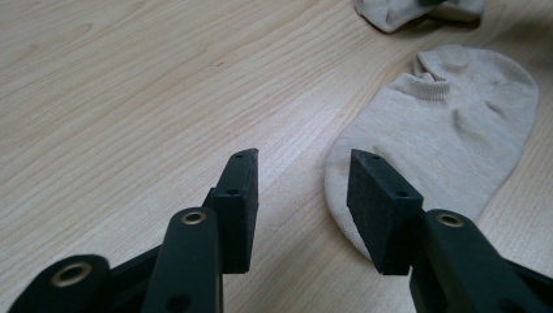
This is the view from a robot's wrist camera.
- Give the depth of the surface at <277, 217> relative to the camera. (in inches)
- about 5.7 in
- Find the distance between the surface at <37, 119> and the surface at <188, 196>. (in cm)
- about 11.8 cm
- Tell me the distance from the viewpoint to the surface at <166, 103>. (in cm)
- about 18.6 cm
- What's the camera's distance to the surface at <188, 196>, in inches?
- about 5.9 in
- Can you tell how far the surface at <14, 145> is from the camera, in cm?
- about 16.7 cm
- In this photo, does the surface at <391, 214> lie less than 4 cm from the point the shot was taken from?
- no
